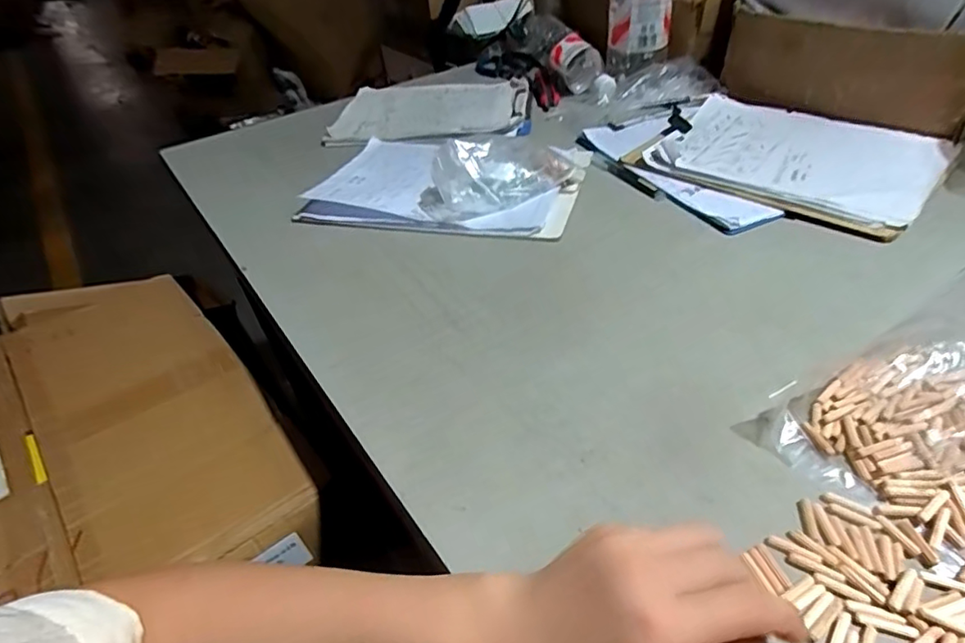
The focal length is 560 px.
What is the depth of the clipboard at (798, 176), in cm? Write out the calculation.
Edge pixels: (661, 139), (933, 193)
Real size ≈ 33.5 cm
Apparent size = √((933 - 661)² + (193 - 139)²) = 277 px
Distance from the camera = focal length · real size / apparent size = 560 · 33.5 / 277 = 67.7 cm
